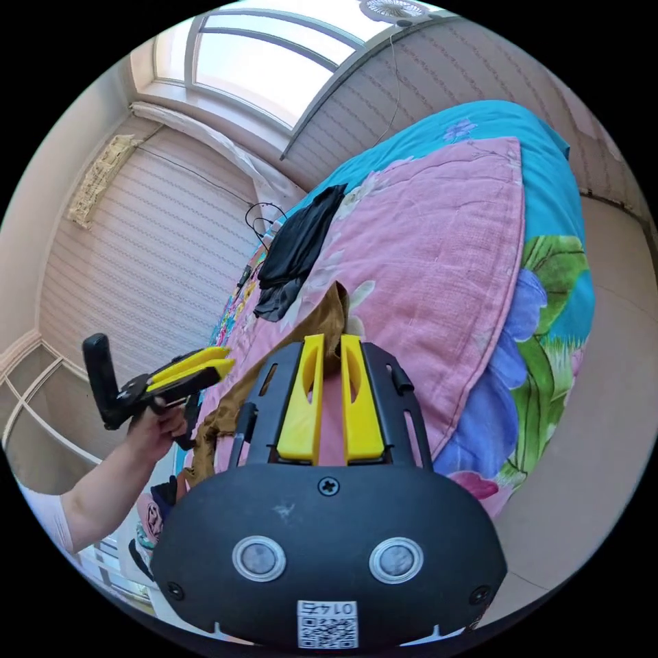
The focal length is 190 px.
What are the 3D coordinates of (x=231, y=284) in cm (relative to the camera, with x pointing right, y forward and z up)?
(-114.7, 210.2, 59.9)

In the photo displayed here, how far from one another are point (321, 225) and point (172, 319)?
229.9 cm

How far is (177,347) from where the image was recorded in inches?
78.18

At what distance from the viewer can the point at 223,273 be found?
2017mm

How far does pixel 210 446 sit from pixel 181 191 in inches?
98.97

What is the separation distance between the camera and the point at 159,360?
1.902 m

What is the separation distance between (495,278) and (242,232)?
2.436 meters

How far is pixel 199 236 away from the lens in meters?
1.729

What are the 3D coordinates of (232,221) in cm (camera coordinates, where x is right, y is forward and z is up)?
(-109.5, 183.9, 131.3)

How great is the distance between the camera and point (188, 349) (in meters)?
2.060

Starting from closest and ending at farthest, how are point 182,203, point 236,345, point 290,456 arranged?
1. point 290,456
2. point 236,345
3. point 182,203

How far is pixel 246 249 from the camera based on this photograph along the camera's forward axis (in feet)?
6.698

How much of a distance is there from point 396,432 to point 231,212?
2.520 meters

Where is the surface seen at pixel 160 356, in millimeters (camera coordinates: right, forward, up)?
(-2122, 1901, -283)

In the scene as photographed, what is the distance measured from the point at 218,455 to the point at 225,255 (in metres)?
2.148

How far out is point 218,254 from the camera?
1.913 m

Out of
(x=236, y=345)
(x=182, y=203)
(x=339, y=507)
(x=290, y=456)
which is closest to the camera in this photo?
(x=339, y=507)

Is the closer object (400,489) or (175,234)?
(400,489)

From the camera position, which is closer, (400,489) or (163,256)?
(400,489)

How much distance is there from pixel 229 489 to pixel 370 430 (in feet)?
0.171

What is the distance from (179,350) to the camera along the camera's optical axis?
6.574ft

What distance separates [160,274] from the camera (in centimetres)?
164.4

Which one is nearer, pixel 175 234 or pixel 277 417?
pixel 277 417
